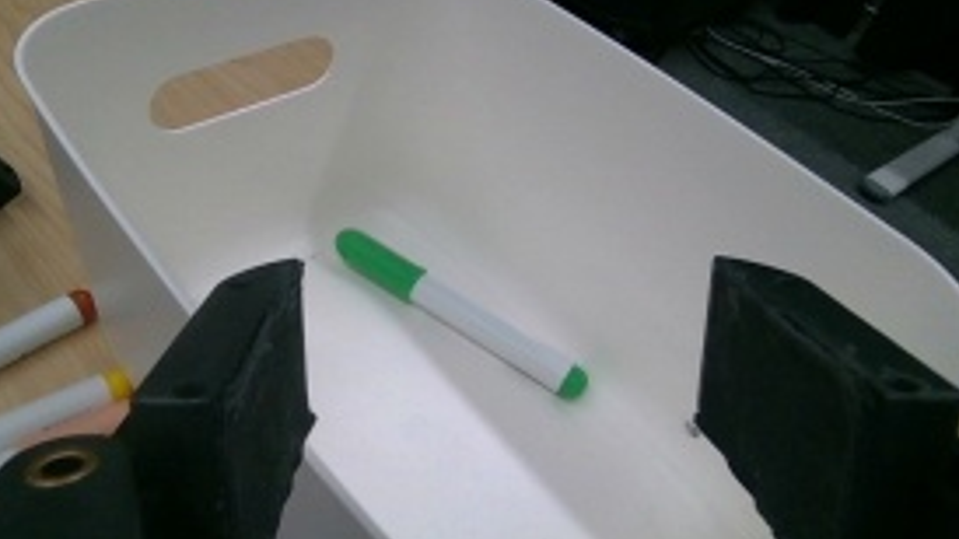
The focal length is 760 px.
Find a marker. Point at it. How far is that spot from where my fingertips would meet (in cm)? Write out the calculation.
Where the fingertips would meet: pixel (499, 318), depth ≈ 11.2 cm
Marker: pixel (386, 267), depth ≈ 36.0 cm
Ahead = object depth - fingertip depth = 36.0 - 11.2 = 24.8 cm
Right of the fingertips ≈ -3.3 cm
Down from the fingertips ≈ -0.6 cm
Straight-line distance = sqrt(ahead^2 + right^2 + down^2) = sqrt(24.8^2 + (-3.3)^2 + (-0.6)^2) = 25.0 cm
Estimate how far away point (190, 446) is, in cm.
6.6
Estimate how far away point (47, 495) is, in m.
0.06
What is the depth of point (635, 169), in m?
0.29
